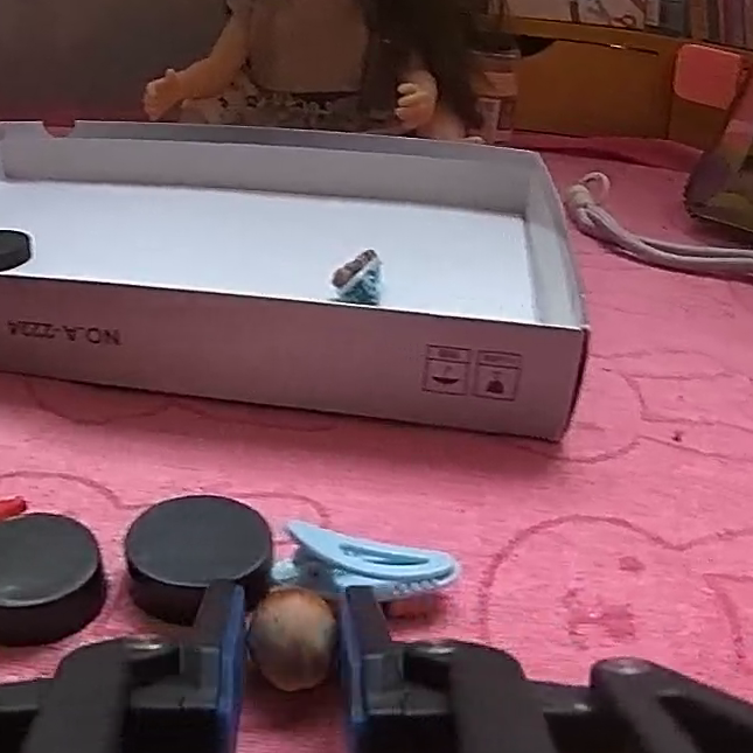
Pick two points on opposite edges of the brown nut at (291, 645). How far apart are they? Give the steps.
Real size ≈ 2.1 cm
Edges: (286, 691), (299, 587)
Size in pixels = √((299 − 286)² + (691 − 587)²) = 105 px
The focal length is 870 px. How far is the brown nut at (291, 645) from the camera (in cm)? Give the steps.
Depth = focal length × real size ÷ size in pixels = 870 × 2.1 ÷ 105 = 17.4 cm
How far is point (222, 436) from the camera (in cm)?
24.9
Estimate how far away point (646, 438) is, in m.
0.251
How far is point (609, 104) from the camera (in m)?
0.579
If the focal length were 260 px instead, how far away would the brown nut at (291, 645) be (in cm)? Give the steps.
Depth = focal length × real size ÷ size in pixels = 260 × 2.1 ÷ 105 = 5.2 cm
